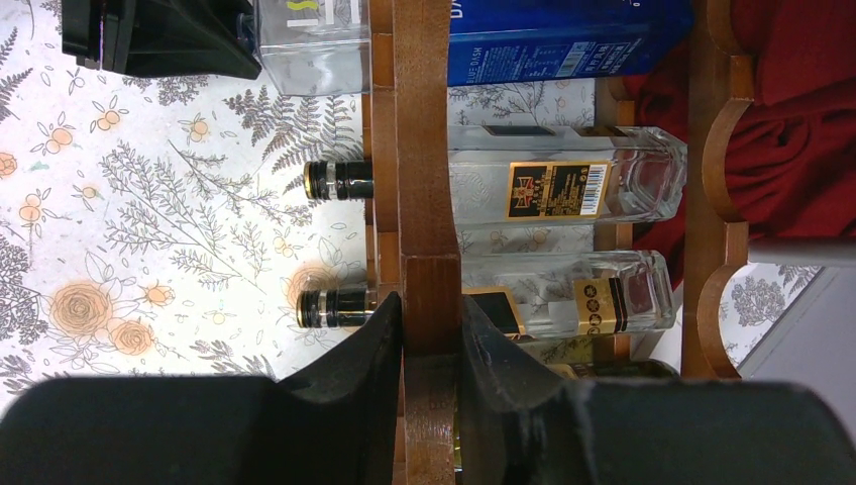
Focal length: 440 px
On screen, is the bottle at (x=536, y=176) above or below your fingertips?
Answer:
above
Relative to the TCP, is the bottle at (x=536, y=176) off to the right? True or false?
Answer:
true
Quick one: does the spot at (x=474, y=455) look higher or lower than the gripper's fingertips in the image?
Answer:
lower
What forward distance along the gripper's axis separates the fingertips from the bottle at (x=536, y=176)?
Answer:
14.9 centimetres
